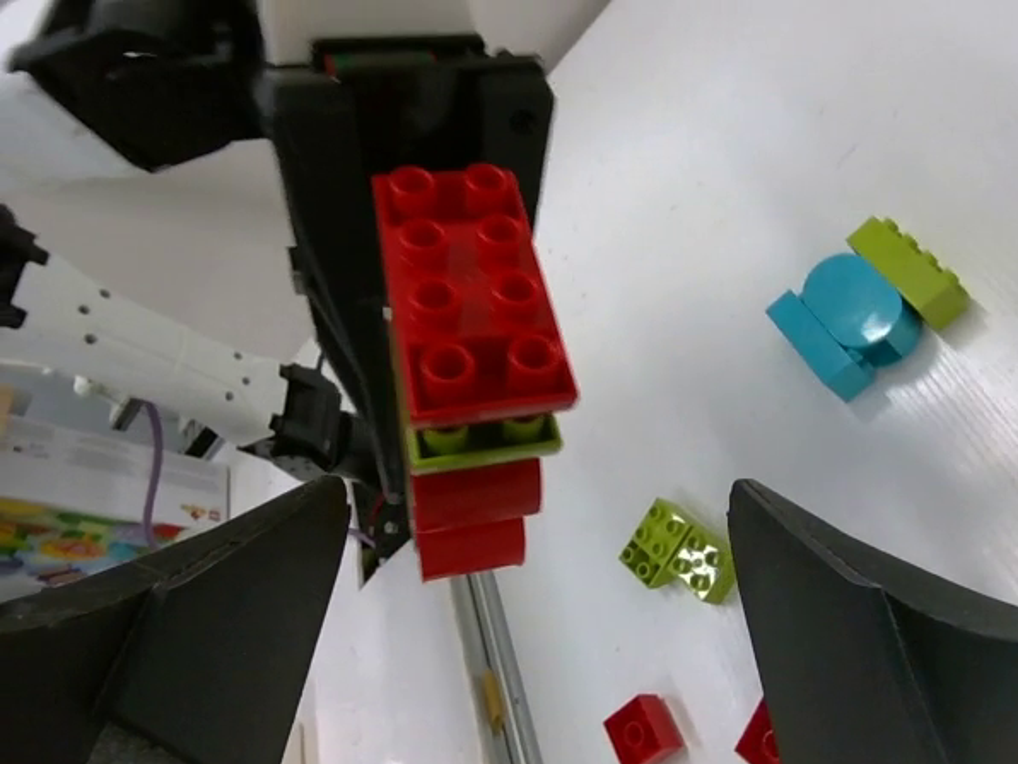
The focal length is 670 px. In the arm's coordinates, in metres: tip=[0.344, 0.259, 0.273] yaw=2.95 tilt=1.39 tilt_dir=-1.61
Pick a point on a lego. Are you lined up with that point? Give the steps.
Lego: at (643, 734)
Going straight down, the gripper lands at: (535, 491)
Error right in the image ~ -0.141 m, ignoring height (the point only appears right of the landing spot because of the viewpoint)
Error up in the image ~ -0.047 m
Image right, in the arm's axes = (cos(yaw), sin(yaw)) = (cos(2.95), sin(2.95)) = (-0.982, 0.190)
Image up, in the arm's axes = (-sin(yaw), cos(yaw)) = (-0.190, -0.982)
Move = error right * image right + error up * image up = -0.141 * (-0.982, 0.190) + (-0.047) * (-0.190, -0.982) = (0.147, 0.019) m
Target = tip + move = (0.344, 0.259) + (0.147, 0.019) = (0.491, 0.278) m
Distance to move = sqrt(0.147**2 + 0.019**2) = 0.148 m
Lined up (within 0.02 m)? 0.148 >= 0.02, so no
